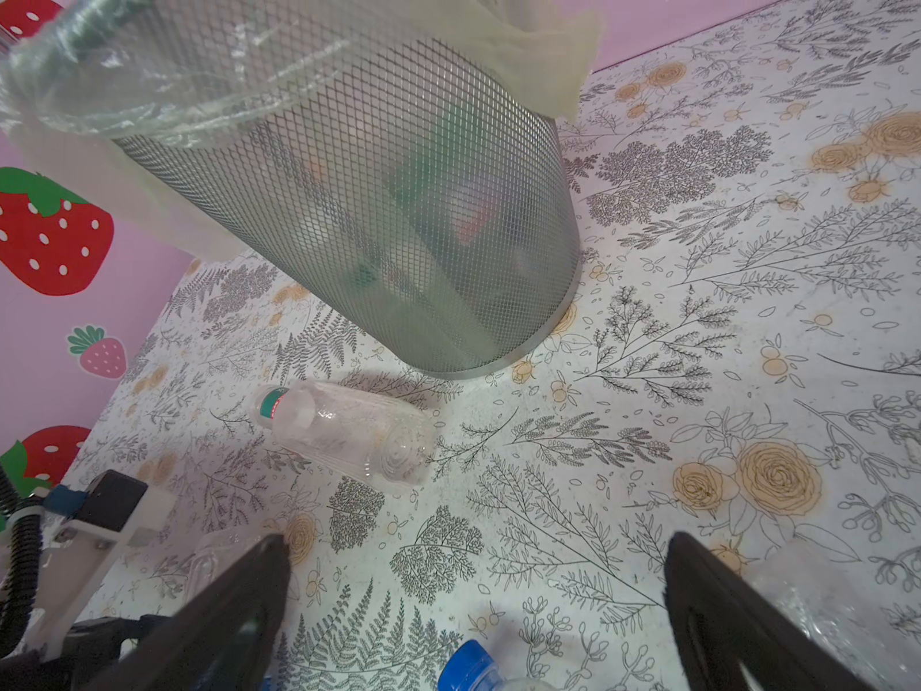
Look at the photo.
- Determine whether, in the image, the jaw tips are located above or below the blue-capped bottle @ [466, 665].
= above
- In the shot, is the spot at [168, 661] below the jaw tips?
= yes
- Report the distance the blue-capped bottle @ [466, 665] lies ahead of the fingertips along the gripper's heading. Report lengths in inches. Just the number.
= 1.9
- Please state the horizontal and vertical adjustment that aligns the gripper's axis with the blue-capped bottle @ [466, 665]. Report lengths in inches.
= left 0.3, down 5.9
